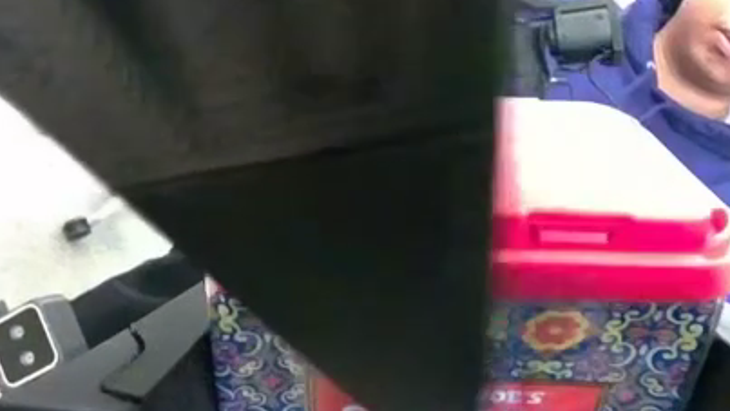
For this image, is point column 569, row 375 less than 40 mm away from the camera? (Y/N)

N

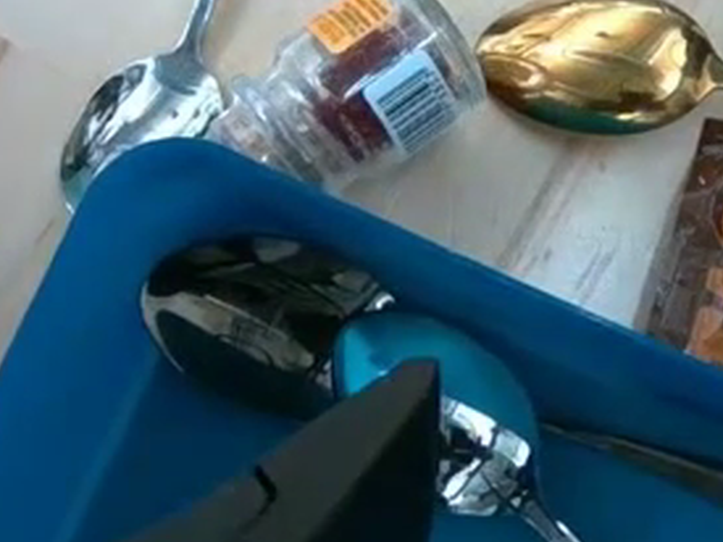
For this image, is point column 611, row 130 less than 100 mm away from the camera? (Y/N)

N

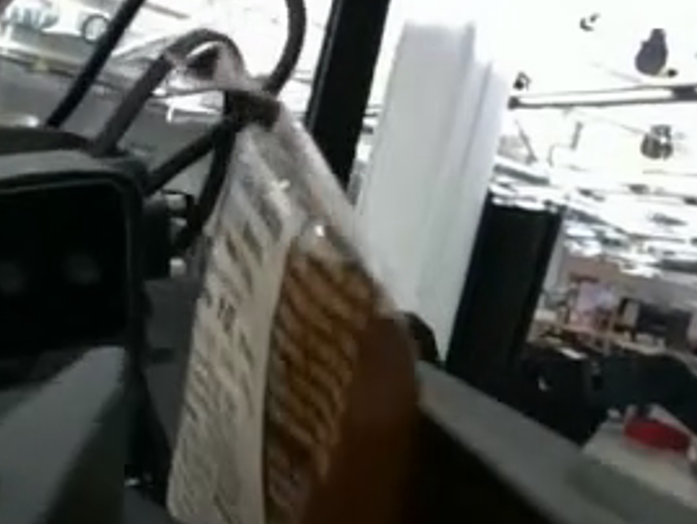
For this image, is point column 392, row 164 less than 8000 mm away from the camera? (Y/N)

Y

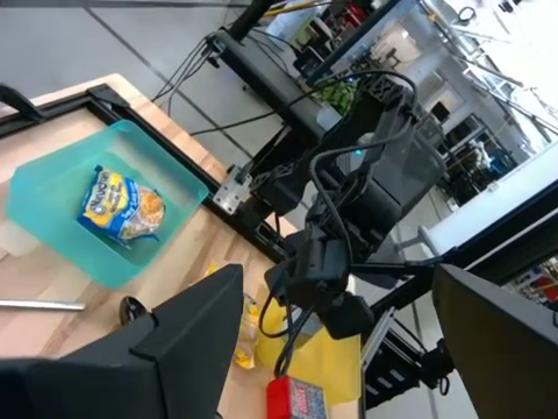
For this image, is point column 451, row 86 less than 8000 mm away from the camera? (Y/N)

Y

